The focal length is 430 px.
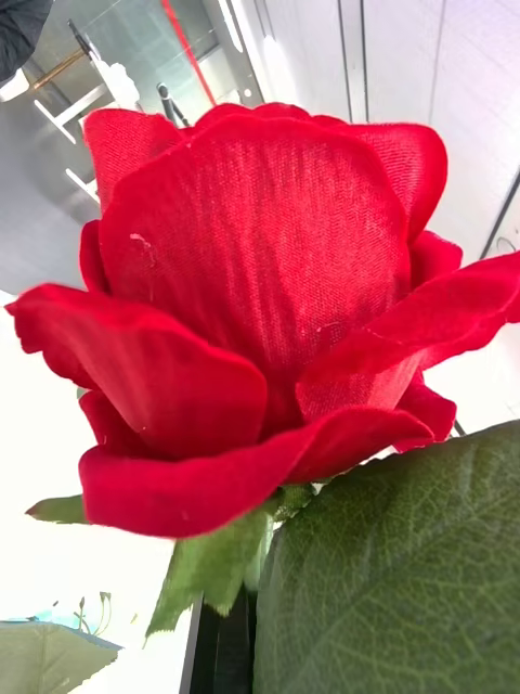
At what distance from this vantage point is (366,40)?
11.232 ft

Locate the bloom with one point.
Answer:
(261, 313)

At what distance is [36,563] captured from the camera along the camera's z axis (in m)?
0.367

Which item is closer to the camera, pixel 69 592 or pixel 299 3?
pixel 69 592

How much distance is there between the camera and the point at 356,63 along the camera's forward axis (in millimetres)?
3696

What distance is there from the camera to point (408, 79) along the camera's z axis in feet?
10.797

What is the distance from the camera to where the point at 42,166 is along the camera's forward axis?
339.9 cm

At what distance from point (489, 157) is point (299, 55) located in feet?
8.189

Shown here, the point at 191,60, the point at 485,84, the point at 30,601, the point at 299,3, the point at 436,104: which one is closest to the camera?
the point at 30,601

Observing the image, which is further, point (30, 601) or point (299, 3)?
point (299, 3)

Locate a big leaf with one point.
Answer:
(402, 576)

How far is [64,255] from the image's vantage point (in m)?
2.839

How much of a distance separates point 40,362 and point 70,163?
431.7cm

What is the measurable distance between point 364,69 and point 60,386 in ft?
13.633

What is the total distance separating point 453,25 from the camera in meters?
2.665

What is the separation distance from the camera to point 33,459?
435mm

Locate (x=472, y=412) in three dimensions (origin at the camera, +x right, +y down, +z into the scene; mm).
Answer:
(2562, 778, 5031)

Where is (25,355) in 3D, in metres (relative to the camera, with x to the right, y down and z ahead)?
(-0.287, 0.010, 0.523)

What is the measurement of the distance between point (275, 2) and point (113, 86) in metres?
1.839
